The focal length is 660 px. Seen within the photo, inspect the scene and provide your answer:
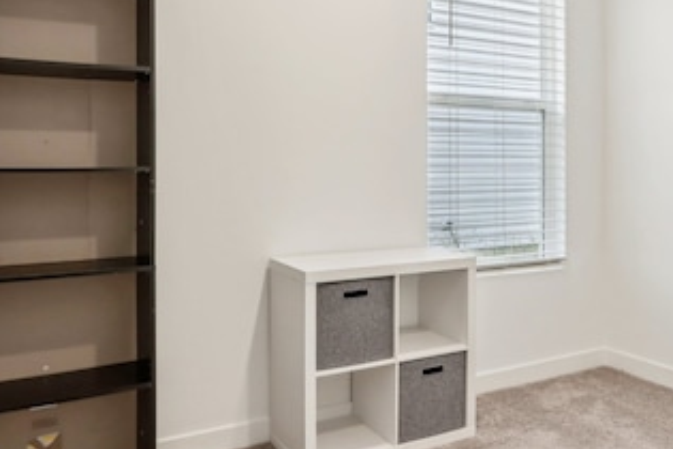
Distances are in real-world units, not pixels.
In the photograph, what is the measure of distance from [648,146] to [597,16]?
0.83m

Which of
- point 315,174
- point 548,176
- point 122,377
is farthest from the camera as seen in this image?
point 548,176

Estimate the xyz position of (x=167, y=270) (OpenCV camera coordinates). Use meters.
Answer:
(-0.64, 0.17, 2.67)

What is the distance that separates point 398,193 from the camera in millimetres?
3122

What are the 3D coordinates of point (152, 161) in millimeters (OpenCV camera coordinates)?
(-607, -219, 2298)

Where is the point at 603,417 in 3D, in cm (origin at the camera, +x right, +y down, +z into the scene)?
(124, 89, 302)

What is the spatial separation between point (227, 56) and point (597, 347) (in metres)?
2.64

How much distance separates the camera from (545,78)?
3.54m

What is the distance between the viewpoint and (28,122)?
7.94ft

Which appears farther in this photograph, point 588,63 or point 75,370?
point 588,63

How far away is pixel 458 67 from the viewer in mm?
3268

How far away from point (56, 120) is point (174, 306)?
0.81 m

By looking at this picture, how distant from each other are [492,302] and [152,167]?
1.90 meters

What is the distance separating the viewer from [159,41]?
2596mm

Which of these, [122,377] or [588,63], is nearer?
[122,377]

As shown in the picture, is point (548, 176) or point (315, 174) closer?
point (315, 174)

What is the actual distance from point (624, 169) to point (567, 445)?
64.8 inches

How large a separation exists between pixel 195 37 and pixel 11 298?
3.78 ft

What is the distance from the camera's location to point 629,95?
11.6 feet

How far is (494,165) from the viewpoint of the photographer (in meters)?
3.42

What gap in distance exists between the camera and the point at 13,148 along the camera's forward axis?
240 cm

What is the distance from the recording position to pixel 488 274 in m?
3.38

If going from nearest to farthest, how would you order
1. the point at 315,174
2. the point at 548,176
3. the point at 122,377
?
the point at 122,377
the point at 315,174
the point at 548,176
